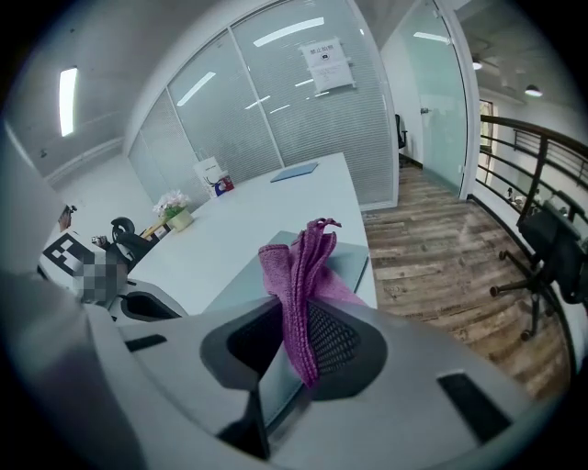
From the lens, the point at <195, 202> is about 204 centimetres away.
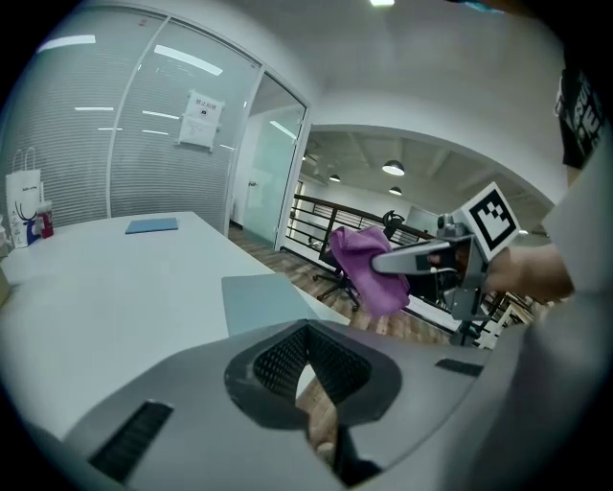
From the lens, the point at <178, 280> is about 25 centimetres away.
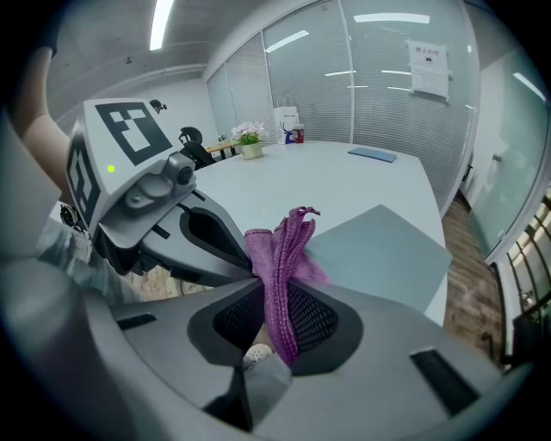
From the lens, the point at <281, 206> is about 26 centimetres away.
